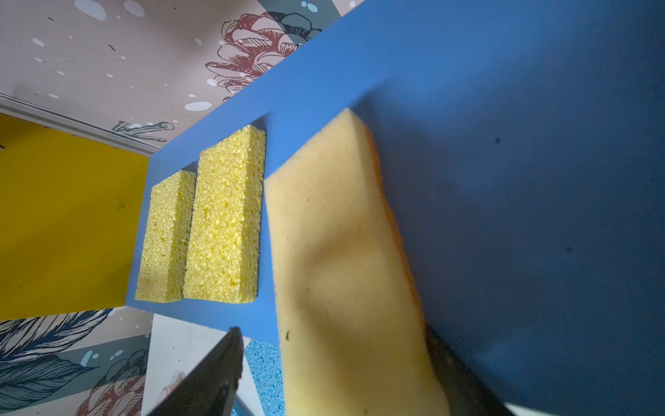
Is it true that the pale yellow sponge at <222, 253> is anywhere but the right half of the image? -> yes
Zoomed in at the bottom of this image and scrolling up, which of the pale yellow sponge at <222, 253> or the blue sponge at <262, 353> comes into view first? -> the blue sponge
